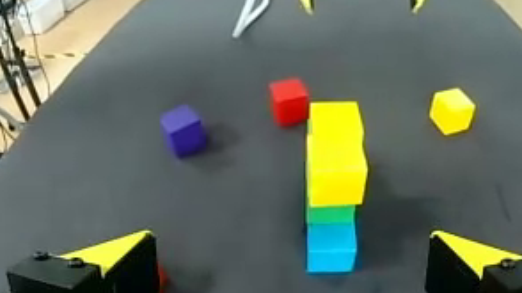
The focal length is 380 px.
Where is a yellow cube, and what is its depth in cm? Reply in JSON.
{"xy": [450, 110], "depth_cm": 33.4}
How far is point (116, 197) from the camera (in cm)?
28.1
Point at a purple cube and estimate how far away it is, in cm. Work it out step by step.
Pixel: (181, 126)
Edge pixels: (174, 110), (194, 151)
Size in pixels = sqrt((194 - 174)^2 + (151 - 110)^2) = 46 px
Actual size: about 4.1 cm
Distance from the camera = focal length * actual size / size in pixels = 380 * 4.1 / 46 = 33.9 cm
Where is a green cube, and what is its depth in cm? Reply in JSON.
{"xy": [316, 215], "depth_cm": 22.7}
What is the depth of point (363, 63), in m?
0.45
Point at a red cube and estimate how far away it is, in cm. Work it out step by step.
Pixel: (288, 93)
Edge pixels: (287, 81), (293, 125)
Size in pixels = sqrt((293 - 287)^2 + (125 - 81)^2) = 44 px
Actual size: about 4.2 cm
Distance from the camera = focal length * actual size / size in pixels = 380 * 4.2 / 44 = 36.3 cm
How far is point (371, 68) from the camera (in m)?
0.44
